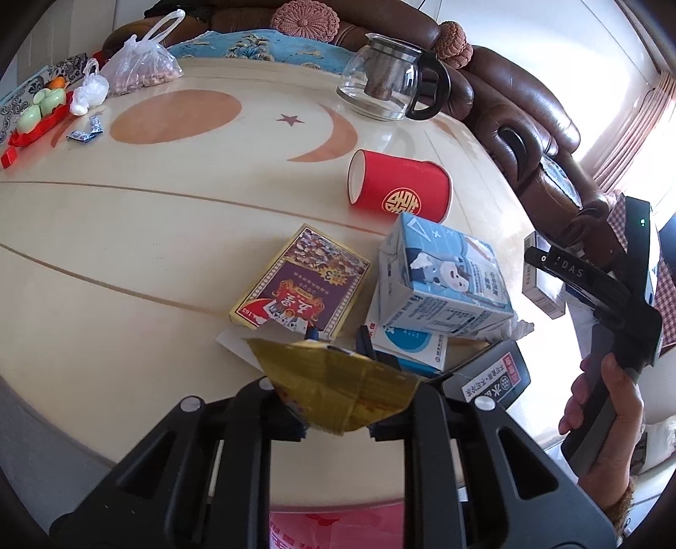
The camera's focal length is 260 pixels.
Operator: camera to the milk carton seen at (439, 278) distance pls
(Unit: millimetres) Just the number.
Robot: 132
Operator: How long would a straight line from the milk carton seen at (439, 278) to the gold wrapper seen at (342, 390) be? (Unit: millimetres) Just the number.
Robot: 92
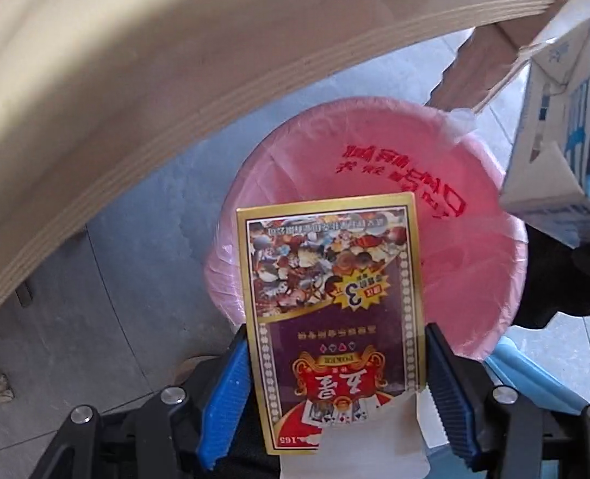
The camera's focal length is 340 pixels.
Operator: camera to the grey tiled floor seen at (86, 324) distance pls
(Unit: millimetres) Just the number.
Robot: 558
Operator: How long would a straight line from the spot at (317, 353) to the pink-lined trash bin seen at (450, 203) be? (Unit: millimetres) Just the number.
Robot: 301
